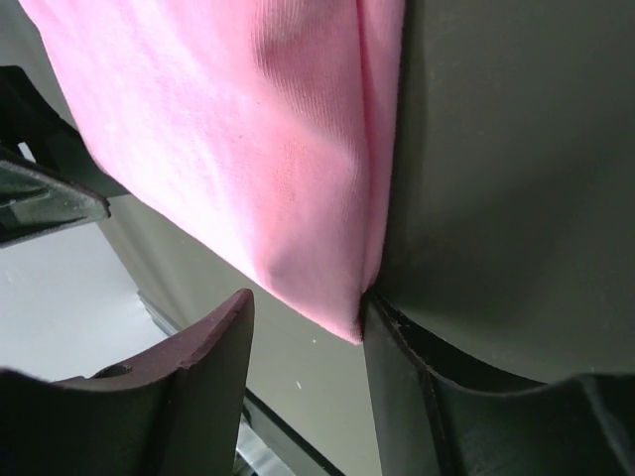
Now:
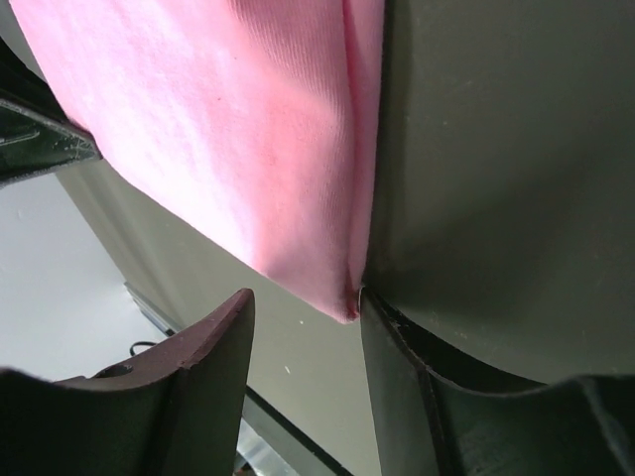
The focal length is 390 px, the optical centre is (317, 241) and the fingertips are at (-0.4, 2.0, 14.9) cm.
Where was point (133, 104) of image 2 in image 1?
[156, 137]
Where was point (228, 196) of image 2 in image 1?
[246, 226]
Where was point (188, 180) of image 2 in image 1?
[209, 208]
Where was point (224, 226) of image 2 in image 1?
[241, 251]
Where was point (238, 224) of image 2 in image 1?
[254, 251]
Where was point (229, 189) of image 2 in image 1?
[248, 220]
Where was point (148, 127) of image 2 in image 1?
[170, 158]
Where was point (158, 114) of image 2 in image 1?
[180, 147]
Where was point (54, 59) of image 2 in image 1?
[79, 89]
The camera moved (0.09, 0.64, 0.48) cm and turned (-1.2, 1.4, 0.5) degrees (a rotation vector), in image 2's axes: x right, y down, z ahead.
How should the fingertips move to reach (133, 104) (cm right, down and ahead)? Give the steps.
Match in image 1: (156, 137)
Lens distortion: too large to triangulate
Estimated depth ≈ 14.8 cm
Right of the camera ≈ -7.1 cm
Down from the camera ≈ -5.3 cm
Offset = (right, down, depth) - fingertips = (-7.1, -5.3, 14.8) - (-0.4, 2.0, 14.9) = (-6.7, -7.3, -0.1) cm
If I closed now, would that point be between the fingertips? no
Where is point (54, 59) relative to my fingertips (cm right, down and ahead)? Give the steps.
Match in image 1: (79, 89)
Lens distortion: too large to triangulate
Estimated depth ≈ 18.6 cm
Right of the camera ≈ -12.8 cm
Down from the camera ≈ -8.8 cm
Offset = (right, down, depth) - fingertips = (-12.8, -8.8, 18.6) - (-0.4, 2.0, 14.9) = (-12.4, -10.8, 3.7) cm
If I closed now, would that point be between the fingertips? no
